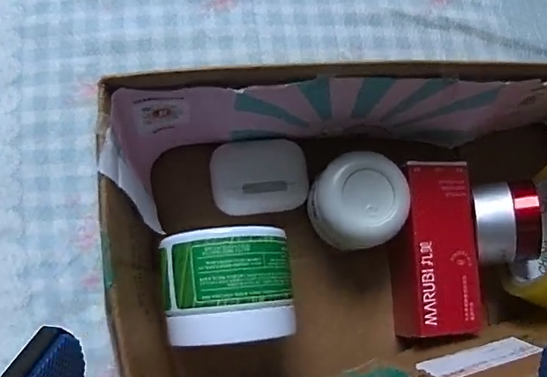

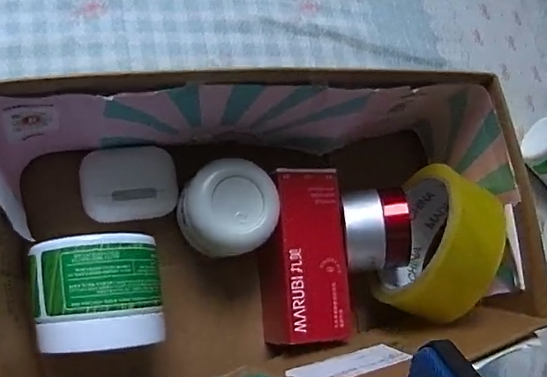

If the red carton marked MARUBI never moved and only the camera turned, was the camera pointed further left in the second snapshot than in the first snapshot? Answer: No.
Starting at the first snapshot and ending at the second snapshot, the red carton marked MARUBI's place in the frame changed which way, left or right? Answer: Left.
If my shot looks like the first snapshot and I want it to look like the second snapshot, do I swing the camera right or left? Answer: Right.
